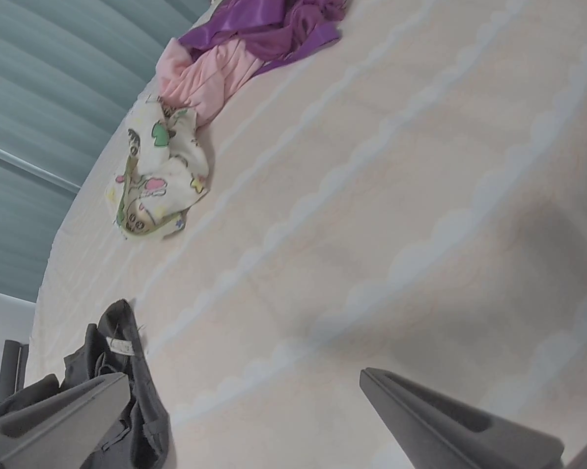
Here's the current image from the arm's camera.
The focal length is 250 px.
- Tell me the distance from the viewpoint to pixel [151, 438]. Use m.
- 0.156 m
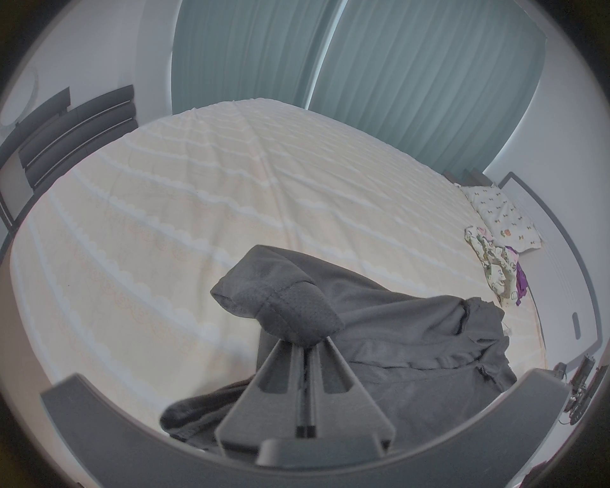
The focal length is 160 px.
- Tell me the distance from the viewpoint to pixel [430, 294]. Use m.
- 0.227 m
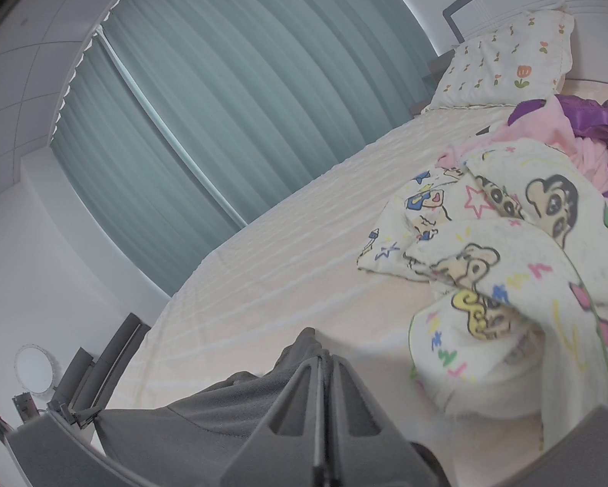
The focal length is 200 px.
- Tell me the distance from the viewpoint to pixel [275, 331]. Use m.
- 0.253 m
